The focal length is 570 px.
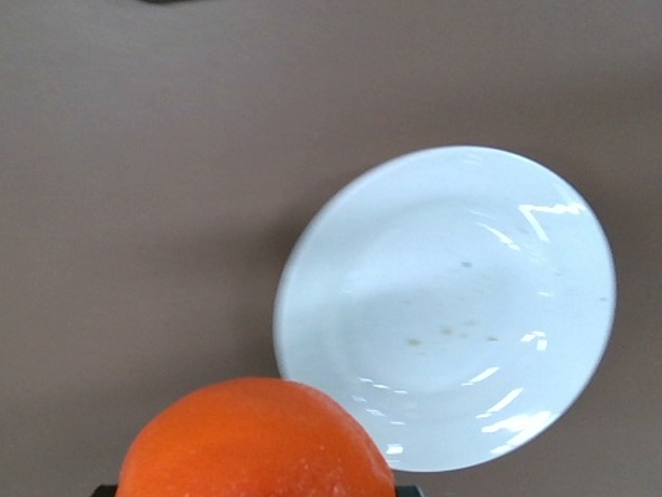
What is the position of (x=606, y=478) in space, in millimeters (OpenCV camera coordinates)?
(226, 189, 468)

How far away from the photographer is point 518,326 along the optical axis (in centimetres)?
41.3

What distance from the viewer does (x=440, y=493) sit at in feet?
1.46

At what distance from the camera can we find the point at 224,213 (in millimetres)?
367

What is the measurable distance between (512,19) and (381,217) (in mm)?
144

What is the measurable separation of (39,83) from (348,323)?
24.4cm

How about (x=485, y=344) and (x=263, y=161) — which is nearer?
(x=263, y=161)

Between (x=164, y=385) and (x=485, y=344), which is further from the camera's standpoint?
(x=485, y=344)

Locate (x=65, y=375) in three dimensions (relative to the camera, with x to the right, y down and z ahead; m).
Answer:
(-0.181, 0.086, 0.372)

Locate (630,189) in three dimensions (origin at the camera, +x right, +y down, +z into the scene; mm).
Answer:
(206, -40, 409)

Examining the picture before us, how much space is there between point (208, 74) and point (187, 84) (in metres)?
0.01

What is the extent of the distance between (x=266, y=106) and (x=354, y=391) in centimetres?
20.2

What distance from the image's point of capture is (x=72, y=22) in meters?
0.33

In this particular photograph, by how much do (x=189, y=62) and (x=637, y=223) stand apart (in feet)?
1.06

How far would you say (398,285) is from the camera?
15.49 inches

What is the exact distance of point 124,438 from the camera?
39.0 centimetres

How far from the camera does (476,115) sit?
1.246 feet

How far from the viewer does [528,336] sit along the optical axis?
1.358 feet

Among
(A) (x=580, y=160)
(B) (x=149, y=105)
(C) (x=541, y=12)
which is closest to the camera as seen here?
(B) (x=149, y=105)

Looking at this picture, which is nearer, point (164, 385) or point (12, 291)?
point (12, 291)

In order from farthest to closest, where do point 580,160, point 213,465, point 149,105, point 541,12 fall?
point 580,160
point 541,12
point 149,105
point 213,465

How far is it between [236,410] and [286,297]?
0.780ft

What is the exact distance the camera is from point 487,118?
1.250 ft
